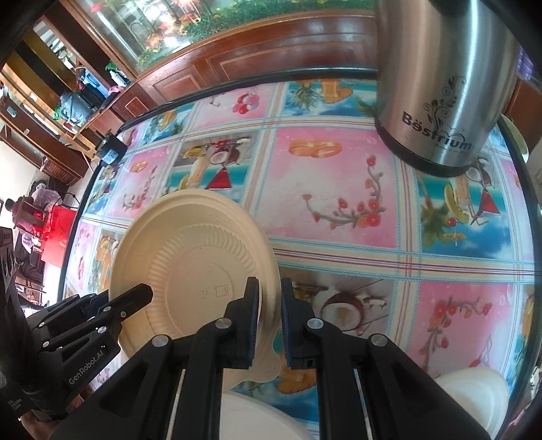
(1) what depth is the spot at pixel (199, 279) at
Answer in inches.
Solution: Roughly 6.3 inches.
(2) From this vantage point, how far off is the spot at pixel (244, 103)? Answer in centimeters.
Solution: Depth: 25.1 centimeters.
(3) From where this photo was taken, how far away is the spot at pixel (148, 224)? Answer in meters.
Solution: Close to 0.150 meters.
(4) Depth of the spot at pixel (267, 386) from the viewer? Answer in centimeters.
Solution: Roughly 13.0 centimeters from the viewpoint.
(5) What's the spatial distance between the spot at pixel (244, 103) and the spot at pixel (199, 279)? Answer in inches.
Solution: Around 9.3 inches.
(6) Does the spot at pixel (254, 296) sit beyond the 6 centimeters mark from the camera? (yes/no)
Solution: yes
